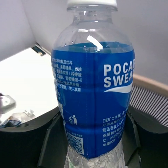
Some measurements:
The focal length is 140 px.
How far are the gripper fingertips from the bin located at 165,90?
22.1 cm
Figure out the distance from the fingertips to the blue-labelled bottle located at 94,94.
7.4 cm
